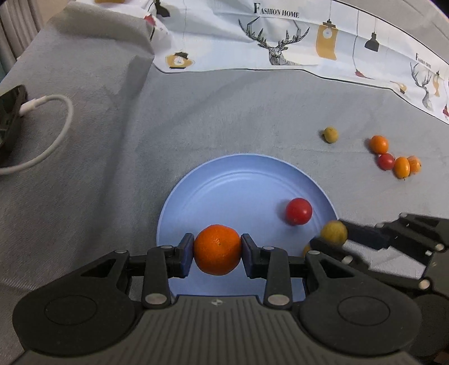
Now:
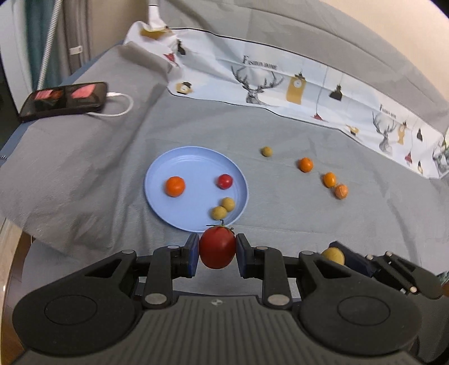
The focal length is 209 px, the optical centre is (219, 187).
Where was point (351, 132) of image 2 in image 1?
[401, 90]
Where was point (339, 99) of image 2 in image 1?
[376, 49]
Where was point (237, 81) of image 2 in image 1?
[249, 39]
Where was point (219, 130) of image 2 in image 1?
[253, 113]
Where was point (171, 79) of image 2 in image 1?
[157, 50]
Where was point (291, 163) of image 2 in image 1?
[362, 147]
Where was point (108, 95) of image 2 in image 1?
[23, 109]
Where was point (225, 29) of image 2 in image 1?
out of view
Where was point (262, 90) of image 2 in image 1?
[286, 47]
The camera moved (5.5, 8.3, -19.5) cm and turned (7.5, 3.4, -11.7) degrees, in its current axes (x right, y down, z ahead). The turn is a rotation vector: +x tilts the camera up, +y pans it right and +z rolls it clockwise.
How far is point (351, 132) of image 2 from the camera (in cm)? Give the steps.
Match in image 1: (401, 90)
Lens distortion: too large to triangulate
Depth ≈ 61.9 cm
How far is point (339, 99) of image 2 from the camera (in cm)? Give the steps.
Match in image 1: (376, 49)
Lens distortion: too large to triangulate
Depth ≈ 65.3 cm
